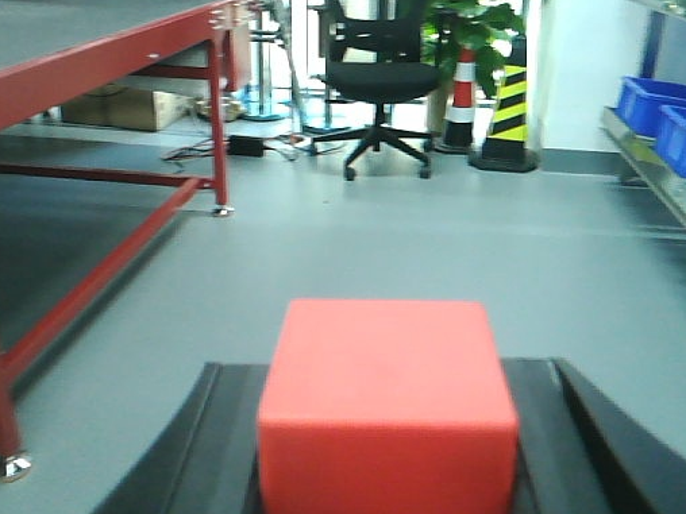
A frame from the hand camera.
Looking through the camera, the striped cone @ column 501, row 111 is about 3.2 metres away.
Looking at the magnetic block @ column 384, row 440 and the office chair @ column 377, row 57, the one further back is the office chair.
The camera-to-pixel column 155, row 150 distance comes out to 3.5 metres.
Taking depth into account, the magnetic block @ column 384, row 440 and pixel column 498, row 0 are 3.6 metres apart.
